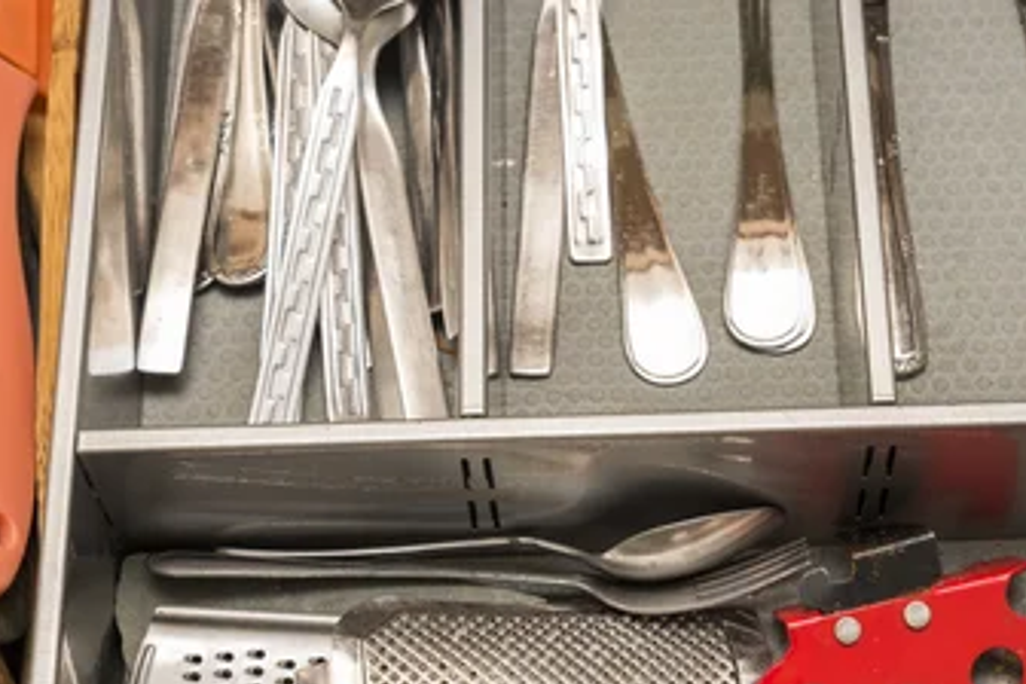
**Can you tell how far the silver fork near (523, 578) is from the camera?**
~751 millimetres

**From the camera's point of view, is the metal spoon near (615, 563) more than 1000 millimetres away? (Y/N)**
N

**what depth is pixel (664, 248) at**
~788 millimetres

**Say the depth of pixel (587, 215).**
~792 millimetres

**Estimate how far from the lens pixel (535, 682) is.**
~722 millimetres

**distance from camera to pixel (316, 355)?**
~780 millimetres

